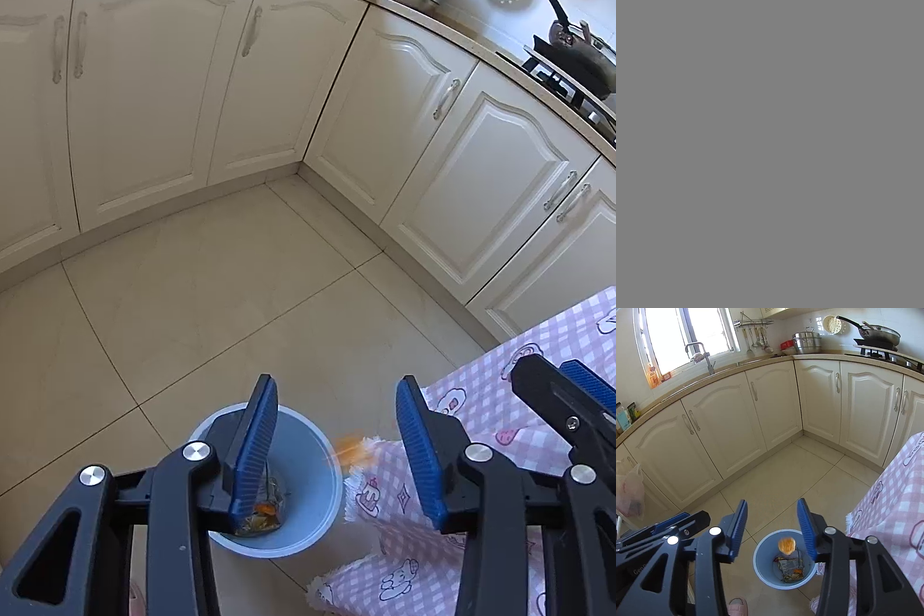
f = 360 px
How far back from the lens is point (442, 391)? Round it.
50 cm

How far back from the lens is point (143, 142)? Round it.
76 cm

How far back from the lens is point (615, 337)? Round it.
25 cm

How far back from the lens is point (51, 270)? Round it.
81 cm

